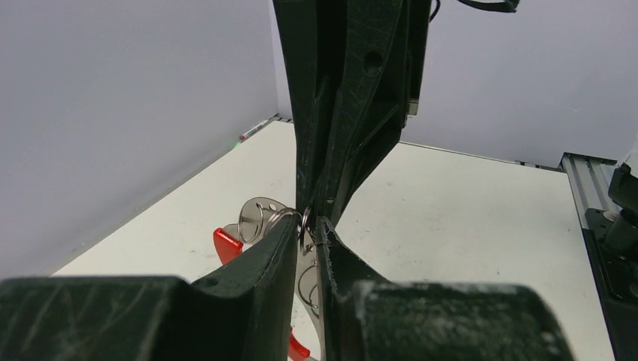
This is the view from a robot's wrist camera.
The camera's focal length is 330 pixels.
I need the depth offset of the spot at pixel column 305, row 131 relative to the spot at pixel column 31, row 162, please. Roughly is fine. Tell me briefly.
Estimated -31 centimetres.

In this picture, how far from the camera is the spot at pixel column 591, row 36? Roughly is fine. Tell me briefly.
It's roughly 59 centimetres from the lens.

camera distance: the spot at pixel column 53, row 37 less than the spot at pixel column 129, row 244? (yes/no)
Yes.

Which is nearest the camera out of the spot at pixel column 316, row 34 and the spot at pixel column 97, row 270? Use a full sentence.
The spot at pixel column 316, row 34 is nearer the lens.

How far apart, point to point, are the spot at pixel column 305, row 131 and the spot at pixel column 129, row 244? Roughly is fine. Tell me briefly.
I'd say 49 centimetres.

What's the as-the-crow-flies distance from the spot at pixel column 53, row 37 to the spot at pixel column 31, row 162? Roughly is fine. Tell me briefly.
Roughly 18 centimetres.

